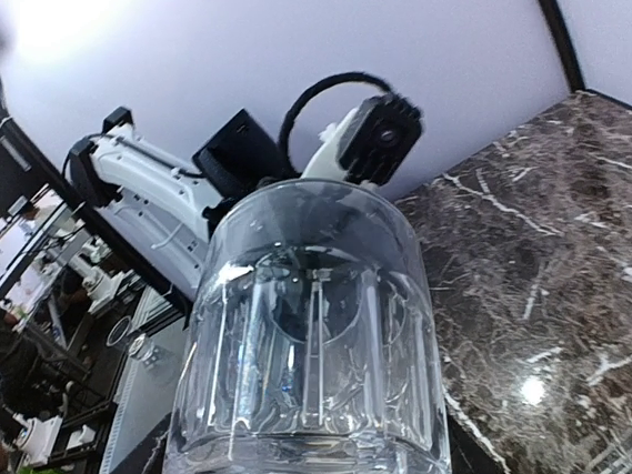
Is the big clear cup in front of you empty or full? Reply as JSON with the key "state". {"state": "empty"}
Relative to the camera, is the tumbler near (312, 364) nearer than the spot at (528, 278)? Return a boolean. true
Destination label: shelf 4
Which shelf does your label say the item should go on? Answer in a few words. Shelf 4
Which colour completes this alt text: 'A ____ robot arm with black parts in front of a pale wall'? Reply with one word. White
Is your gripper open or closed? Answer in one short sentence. I can't tell, because the big clear cup hides most of my gripper.
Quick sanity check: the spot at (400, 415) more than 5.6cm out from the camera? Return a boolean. true
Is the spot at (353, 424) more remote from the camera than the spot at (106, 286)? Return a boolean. false
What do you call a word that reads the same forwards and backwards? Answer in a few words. A palindrome
